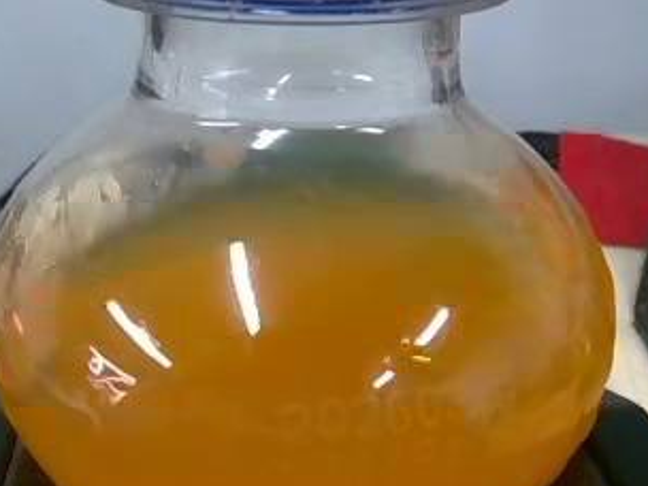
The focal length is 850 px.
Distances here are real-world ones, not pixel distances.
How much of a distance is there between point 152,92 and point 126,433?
29 mm

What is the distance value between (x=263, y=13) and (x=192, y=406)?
2.9cm

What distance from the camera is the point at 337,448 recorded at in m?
0.062

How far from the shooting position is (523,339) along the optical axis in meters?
0.068

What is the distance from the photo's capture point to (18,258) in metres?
0.067

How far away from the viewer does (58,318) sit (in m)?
0.063

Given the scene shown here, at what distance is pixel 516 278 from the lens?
69 millimetres

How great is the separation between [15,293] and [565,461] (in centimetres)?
4.8

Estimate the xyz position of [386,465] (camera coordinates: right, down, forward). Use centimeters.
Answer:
(0.5, 1.6, 6.3)

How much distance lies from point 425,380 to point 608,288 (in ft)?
0.073

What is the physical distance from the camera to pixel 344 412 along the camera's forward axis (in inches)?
2.44

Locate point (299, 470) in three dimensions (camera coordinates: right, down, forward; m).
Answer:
(-0.002, 0.017, 0.062)

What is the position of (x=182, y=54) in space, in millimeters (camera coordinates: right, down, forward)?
(-11, -15, 67)

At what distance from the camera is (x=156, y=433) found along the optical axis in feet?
0.202

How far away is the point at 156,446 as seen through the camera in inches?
2.43

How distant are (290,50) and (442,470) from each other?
0.033 m

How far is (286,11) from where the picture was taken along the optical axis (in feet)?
0.204
